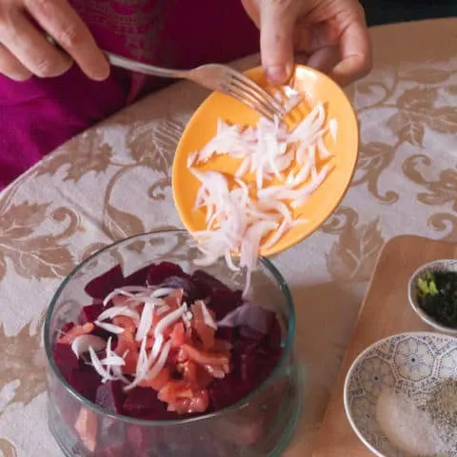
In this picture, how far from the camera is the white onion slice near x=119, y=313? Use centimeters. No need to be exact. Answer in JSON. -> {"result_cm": 76}
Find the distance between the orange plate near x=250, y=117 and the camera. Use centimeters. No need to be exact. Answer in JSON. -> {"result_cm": 83}
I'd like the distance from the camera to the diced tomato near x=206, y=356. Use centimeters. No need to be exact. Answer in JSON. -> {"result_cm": 73}
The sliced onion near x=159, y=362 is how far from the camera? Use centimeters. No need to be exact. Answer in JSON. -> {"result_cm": 73}
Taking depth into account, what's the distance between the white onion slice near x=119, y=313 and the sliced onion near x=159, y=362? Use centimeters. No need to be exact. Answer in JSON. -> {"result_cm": 5}
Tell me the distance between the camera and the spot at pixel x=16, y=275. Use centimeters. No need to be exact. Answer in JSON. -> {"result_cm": 87}
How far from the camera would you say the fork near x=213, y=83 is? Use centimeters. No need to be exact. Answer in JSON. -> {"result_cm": 81}
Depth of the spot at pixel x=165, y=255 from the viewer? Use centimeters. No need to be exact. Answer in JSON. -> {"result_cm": 84}
